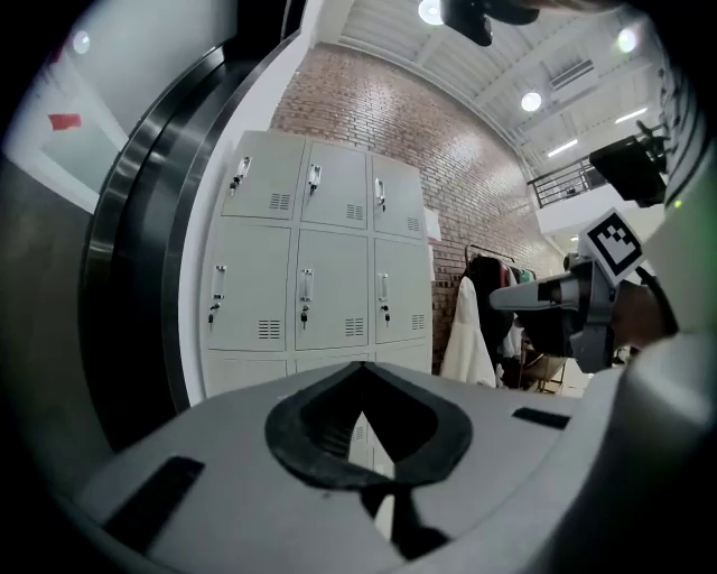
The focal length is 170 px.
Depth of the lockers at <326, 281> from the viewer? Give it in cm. About 57.5 cm
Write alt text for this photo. A fisheye view from a gripper shows pale metal cabinets against a brick wall in a bright indoor space.
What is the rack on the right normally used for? It is normally used for hanging clothes.
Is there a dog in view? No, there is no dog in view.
